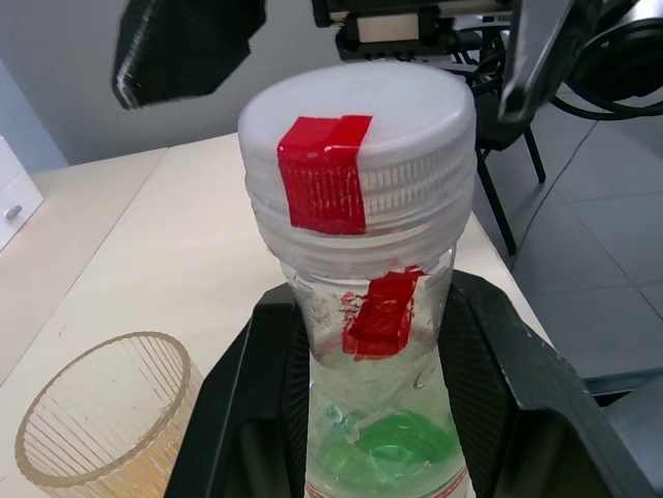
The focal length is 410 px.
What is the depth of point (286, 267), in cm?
7.0
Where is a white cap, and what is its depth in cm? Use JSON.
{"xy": [415, 158], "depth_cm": 5.4}
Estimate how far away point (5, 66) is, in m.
0.735
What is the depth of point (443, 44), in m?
0.120
